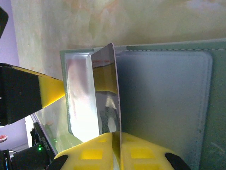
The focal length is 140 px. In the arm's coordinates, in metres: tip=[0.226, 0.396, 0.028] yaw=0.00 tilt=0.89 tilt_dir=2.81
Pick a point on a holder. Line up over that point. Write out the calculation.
Holder: at (162, 99)
Spot straight below the gripper: (129, 132)
Error right in the image ≈ 0.025 m
Error up in the image ≈ 0.030 m
Image right, in the arm's axes = (cos(yaw), sin(yaw)) = (cos(0.00), sin(0.00)) = (1.000, 0.000)
Image up, in the arm's axes = (-sin(yaw), cos(yaw)) = (0.000, 1.000)
Move = error right × image right + error up × image up = 0.025 × (1.000, 0.000) + 0.030 × (0.000, 1.000) = (0.025, 0.030) m
New position = tip + move = (0.226, 0.396) + (0.025, 0.030) = (0.251, 0.426) m
Distance to move = √(0.025² + 0.030²) = 0.039 m
Lined up already (within 0.02 m)? 0.039 ≥ 0.02, so no
